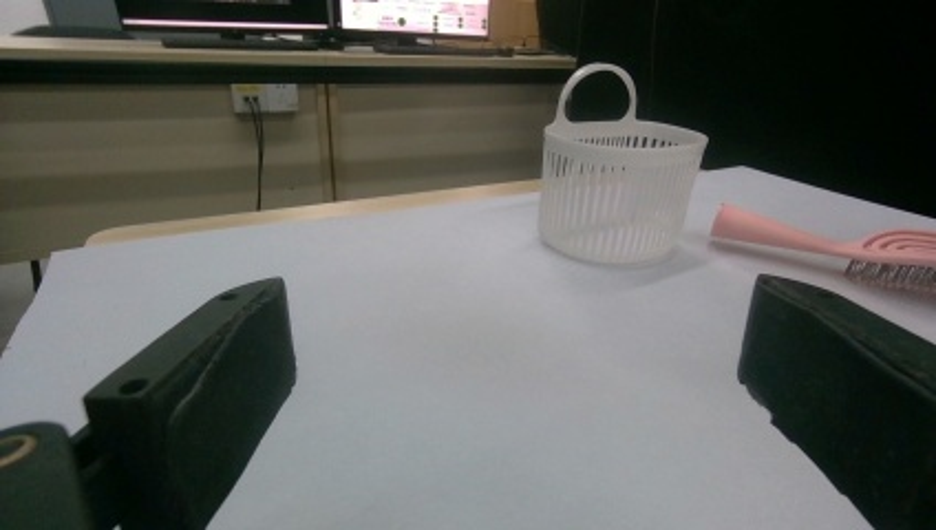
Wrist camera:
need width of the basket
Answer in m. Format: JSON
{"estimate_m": 0.121}
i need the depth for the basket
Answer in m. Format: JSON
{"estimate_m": 0.343}
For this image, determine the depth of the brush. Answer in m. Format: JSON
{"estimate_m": 0.354}
